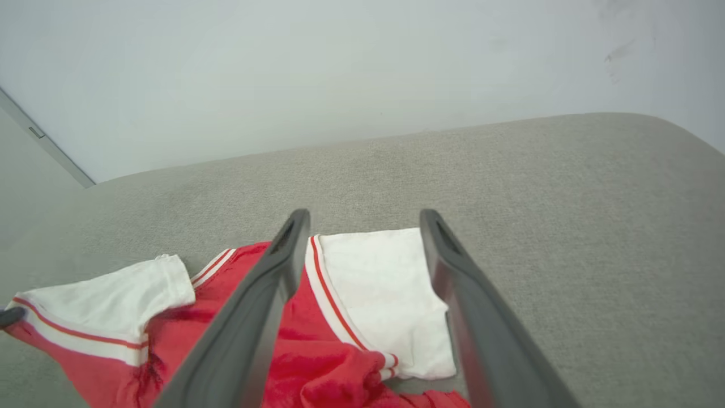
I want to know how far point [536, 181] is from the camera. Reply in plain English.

Point [536, 181] sits about 28.3 cm away.

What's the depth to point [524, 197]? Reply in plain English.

The depth is 27.0 cm.

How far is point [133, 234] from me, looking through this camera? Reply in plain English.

The depth is 36.2 cm.

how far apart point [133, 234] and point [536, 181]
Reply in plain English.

Around 49.9 cm, point to point.

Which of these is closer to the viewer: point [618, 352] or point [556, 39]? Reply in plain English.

Point [618, 352], it seems.

